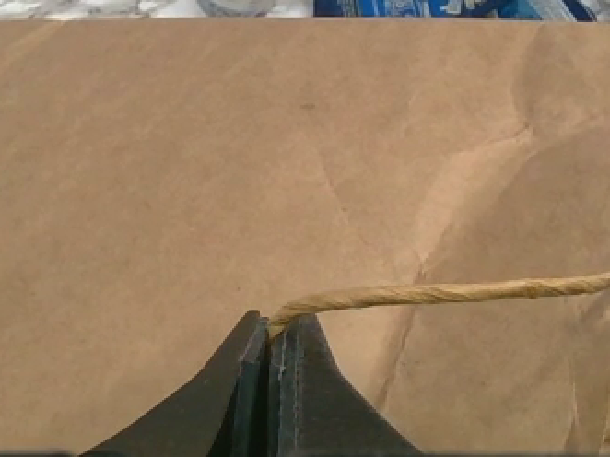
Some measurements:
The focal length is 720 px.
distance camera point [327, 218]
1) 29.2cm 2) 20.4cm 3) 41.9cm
2
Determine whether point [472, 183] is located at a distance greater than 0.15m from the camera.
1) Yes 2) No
1
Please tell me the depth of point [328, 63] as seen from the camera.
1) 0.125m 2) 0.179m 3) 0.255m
3
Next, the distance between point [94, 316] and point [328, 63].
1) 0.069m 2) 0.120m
2
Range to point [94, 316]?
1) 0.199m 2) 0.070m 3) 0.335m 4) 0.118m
1
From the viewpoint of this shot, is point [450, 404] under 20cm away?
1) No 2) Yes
2
